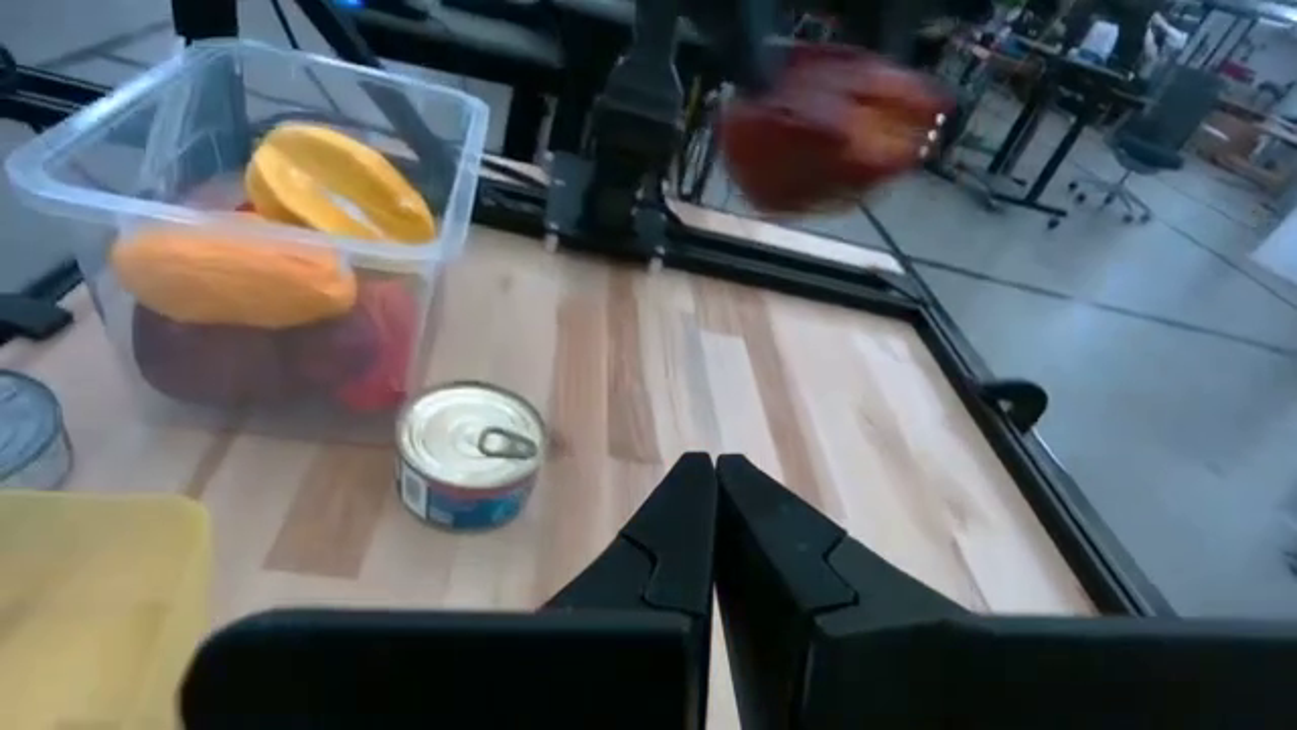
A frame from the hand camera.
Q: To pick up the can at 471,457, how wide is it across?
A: 7.9cm.
